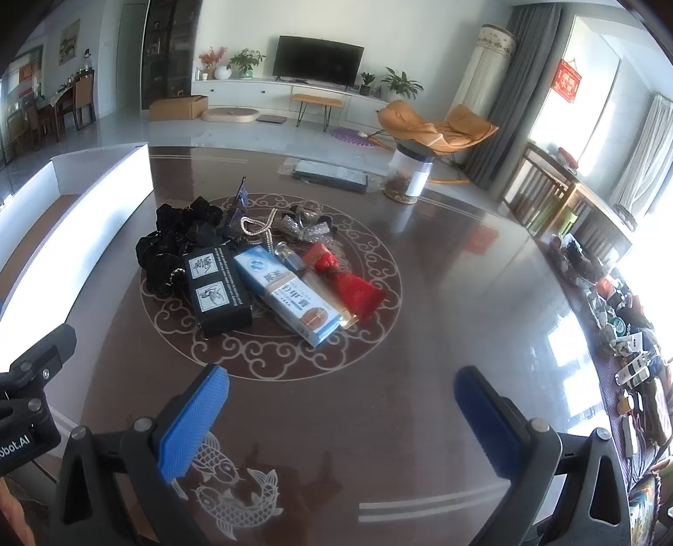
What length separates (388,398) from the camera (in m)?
0.260

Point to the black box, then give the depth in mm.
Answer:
(218, 291), 265 mm

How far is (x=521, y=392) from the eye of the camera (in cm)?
28.9

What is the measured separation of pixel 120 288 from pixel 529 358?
614 millimetres

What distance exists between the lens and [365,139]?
7.632 ft

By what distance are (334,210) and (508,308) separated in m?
0.364

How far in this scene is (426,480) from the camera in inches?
7.82

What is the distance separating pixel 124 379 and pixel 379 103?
9.851 feet

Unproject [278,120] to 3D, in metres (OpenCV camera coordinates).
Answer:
(-0.591, -1.575, 2.402)

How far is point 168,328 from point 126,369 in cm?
7.1

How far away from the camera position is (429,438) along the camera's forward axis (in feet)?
0.764

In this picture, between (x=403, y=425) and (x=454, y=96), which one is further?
(x=454, y=96)

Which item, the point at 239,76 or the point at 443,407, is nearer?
the point at 443,407

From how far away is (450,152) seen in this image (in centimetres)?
185.9

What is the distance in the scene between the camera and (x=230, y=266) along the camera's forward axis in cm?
29.3

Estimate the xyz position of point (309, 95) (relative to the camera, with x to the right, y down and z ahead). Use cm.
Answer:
(-28.4, -185.3, 234.0)

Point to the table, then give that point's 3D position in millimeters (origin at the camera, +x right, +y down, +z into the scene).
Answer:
(443, 295), at (164, 33, 388)

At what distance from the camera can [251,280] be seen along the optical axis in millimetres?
300

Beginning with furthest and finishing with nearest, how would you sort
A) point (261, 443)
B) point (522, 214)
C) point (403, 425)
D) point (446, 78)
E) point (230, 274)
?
point (446, 78)
point (522, 214)
point (230, 274)
point (403, 425)
point (261, 443)
